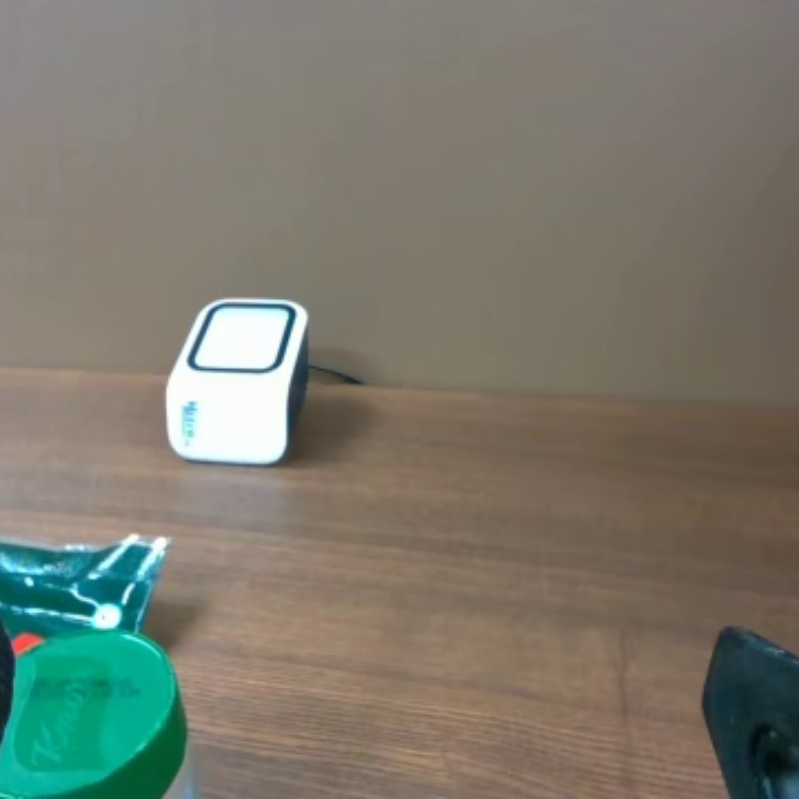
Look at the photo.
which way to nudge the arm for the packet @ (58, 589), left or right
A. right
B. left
B
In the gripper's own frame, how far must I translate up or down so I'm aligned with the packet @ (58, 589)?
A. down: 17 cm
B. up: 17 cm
A
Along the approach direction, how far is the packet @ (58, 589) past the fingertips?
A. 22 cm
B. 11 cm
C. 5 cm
A
